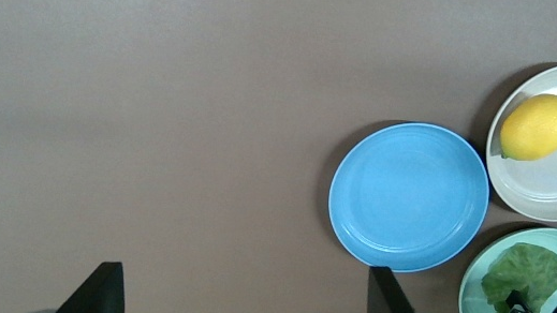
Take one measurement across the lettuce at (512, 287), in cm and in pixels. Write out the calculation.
Actual size ≈ 8.8 cm
Edge pixels: (489, 270), (540, 309)
Size in pixels = √((540 - 489)² + (309 - 270)²) = 64 px
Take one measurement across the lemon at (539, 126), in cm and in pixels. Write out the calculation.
Actual size ≈ 7.1 cm
Edge pixels: (539, 94), (539, 158)
Size in pixels = 158 - 94 = 64 px
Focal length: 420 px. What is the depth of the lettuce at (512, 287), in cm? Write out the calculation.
Depth = focal length · actual size / size in pixels = 420 · 8.8 / 64 = 57.8 cm
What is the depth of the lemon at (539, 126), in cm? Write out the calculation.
Depth = focal length · actual size / size in pixels = 420 · 7.1 / 64 = 46.6 cm
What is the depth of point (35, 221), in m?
0.549
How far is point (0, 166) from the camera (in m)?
0.532
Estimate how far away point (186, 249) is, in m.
0.557
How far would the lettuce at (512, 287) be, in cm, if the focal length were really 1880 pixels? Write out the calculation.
Depth = focal length · actual size / size in pixels = 1880 · 8.8 / 64 = 258.5 cm
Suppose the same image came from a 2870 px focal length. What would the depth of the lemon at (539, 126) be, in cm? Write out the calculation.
Depth = focal length · actual size / size in pixels = 2870 · 7.1 / 64 = 318.4 cm
